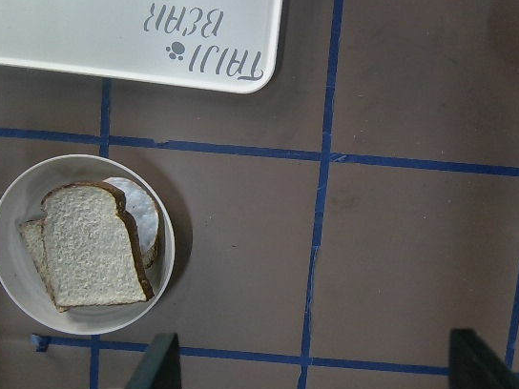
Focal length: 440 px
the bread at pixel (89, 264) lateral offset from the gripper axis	210 millimeters left
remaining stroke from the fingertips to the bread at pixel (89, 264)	291 millimeters
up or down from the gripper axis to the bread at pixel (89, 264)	down
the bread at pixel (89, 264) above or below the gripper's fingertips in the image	above
